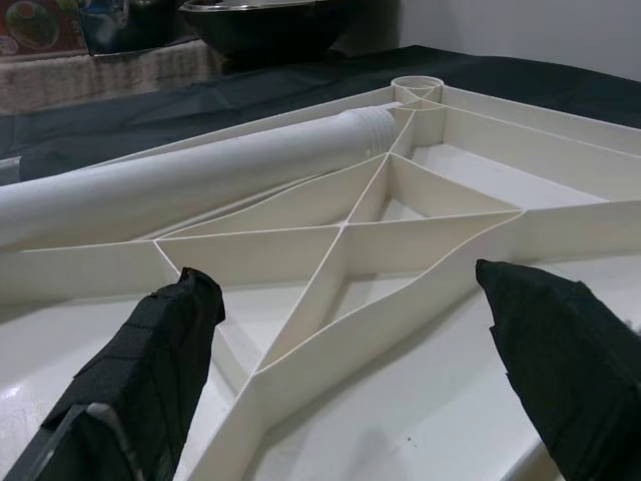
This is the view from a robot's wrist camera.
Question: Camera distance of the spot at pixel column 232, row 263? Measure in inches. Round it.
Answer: 8

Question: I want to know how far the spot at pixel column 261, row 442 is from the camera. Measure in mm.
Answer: 141

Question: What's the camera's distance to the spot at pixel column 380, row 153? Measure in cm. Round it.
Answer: 30

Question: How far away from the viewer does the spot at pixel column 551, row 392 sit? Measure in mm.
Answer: 74

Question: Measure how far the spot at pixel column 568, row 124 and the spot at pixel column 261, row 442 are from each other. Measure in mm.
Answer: 331

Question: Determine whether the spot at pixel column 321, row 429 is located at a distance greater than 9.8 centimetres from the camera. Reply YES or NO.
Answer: YES

